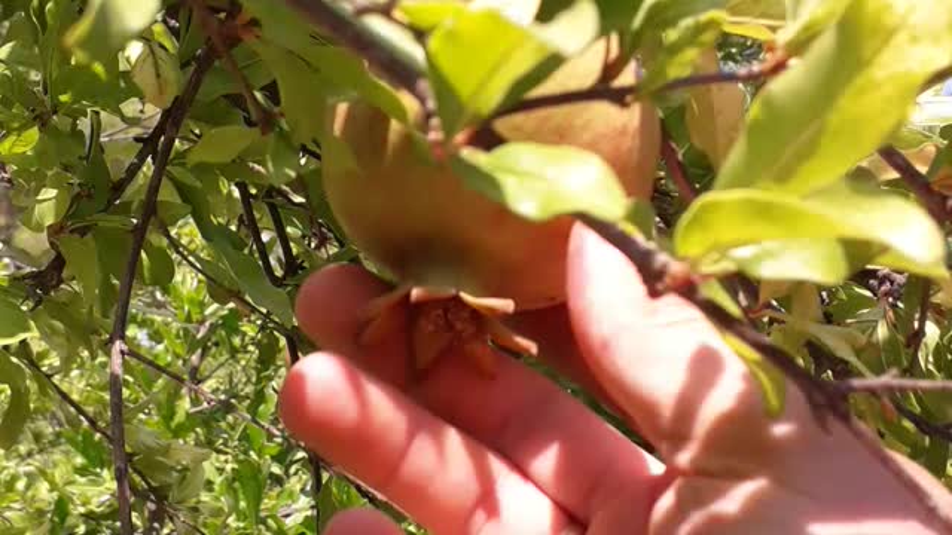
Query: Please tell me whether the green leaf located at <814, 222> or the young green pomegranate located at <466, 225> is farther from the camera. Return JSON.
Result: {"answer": "young green pomegranate"}
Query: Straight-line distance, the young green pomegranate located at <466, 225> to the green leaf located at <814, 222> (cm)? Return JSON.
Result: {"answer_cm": 11.7}
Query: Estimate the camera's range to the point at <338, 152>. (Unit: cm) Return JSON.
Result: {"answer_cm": 45.0}
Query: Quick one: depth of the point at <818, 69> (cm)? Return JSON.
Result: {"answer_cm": 38.8}
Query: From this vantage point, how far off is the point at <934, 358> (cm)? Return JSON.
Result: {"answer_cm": 62.8}
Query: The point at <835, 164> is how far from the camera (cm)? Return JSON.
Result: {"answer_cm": 38.1}
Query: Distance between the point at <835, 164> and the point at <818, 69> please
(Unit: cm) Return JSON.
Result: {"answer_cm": 1.9}
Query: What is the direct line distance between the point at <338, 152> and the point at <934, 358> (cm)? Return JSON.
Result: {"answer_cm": 25.0}
